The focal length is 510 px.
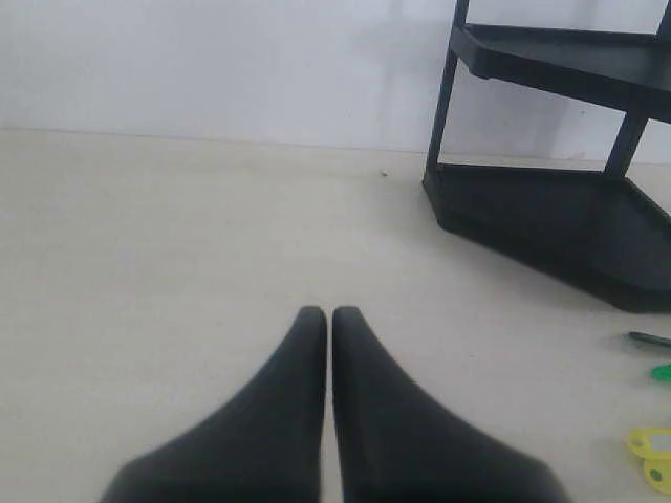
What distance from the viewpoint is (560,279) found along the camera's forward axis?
46.7 cm

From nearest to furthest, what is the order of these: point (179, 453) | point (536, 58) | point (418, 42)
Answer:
point (179, 453)
point (536, 58)
point (418, 42)

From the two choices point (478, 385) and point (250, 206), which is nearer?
point (478, 385)

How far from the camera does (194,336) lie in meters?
0.38

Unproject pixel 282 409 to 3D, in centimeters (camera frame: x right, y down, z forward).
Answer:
(-0.7, 2.5, 7.2)

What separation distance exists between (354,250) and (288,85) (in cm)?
26.9

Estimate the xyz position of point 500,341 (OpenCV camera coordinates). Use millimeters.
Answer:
(128, 86, 396)

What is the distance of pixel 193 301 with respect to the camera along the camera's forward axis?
1.359 feet

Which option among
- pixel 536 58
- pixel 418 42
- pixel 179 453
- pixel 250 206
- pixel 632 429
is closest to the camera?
pixel 179 453

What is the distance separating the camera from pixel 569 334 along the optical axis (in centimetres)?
40.7

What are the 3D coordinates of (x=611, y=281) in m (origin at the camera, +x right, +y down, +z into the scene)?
(0.232, 0.044, 0.434)

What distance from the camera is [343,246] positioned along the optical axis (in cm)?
49.1

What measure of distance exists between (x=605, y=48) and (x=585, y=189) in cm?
16.9

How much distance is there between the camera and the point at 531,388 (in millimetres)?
358

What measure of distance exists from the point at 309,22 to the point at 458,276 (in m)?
0.35

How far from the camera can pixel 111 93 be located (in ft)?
2.14

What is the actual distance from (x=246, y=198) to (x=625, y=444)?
0.40 m

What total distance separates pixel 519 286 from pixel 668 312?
0.394 feet

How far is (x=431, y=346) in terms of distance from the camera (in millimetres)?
386

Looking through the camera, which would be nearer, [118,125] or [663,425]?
[663,425]

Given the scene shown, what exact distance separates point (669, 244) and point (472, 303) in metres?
0.22

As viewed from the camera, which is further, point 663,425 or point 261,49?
point 261,49

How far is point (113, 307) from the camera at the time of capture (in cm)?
40.4
